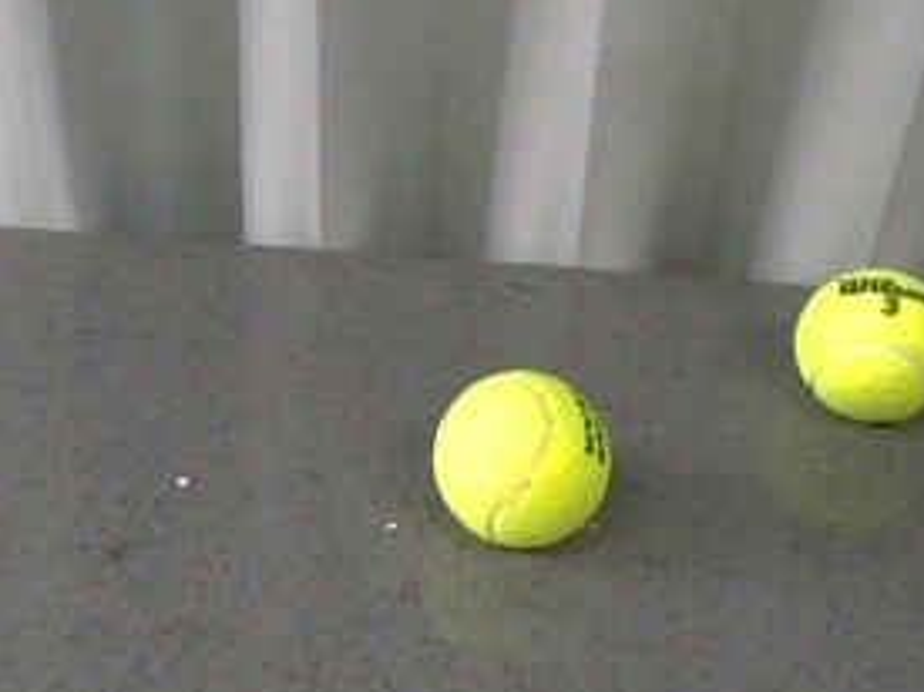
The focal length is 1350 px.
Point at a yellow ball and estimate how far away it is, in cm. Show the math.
Pixel: (875, 330)
Opposite edges: (876, 270), (876, 421)
Size in the image = 421 - 270 = 151 px
Actual size ≈ 6.7 cm
Depth = focal length * actual size / size in the image = 1350 * 6.7 / 151 = 59.9 cm
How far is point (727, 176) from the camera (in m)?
0.705
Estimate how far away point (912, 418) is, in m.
0.613
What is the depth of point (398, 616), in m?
0.482
